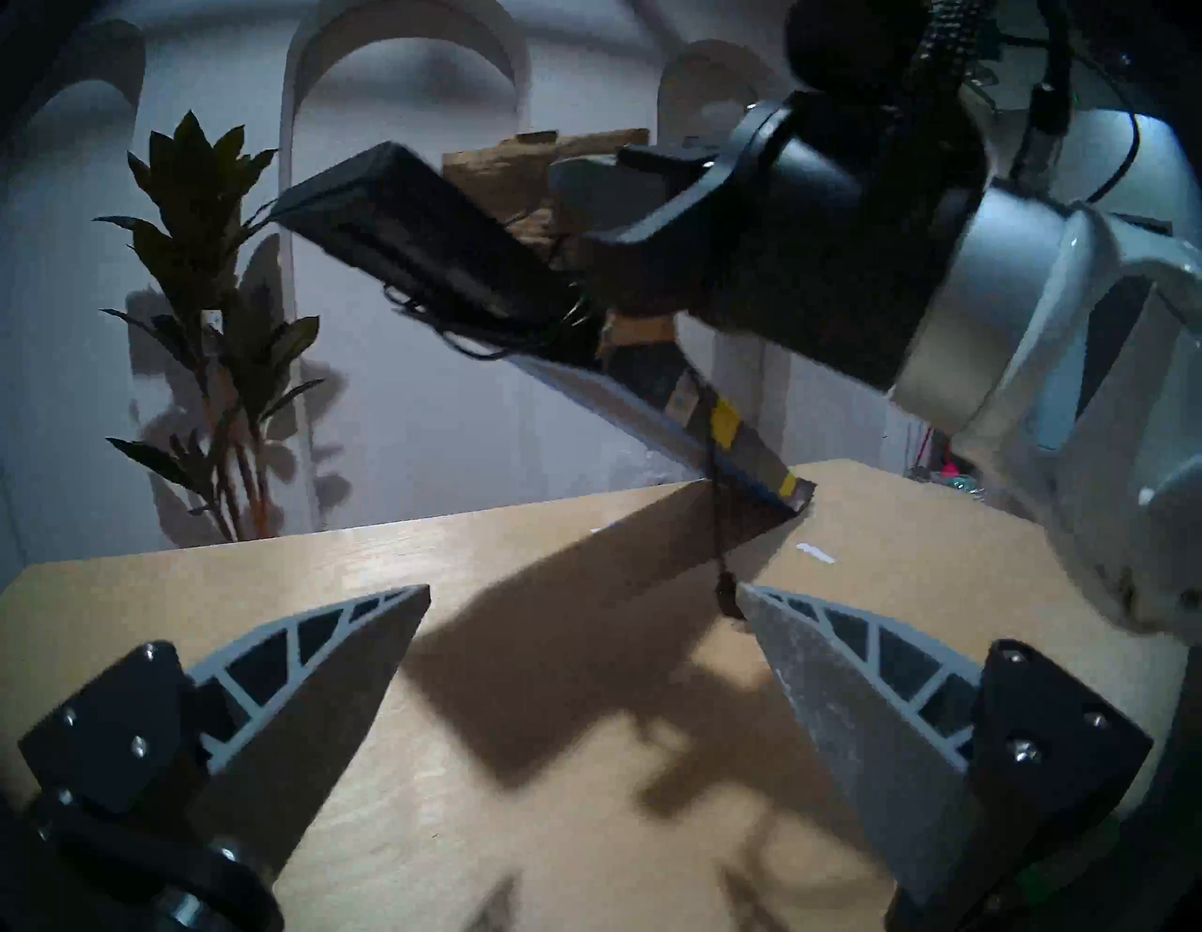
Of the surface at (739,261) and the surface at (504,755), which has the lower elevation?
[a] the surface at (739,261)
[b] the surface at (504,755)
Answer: b
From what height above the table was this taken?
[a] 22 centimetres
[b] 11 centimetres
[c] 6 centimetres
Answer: a
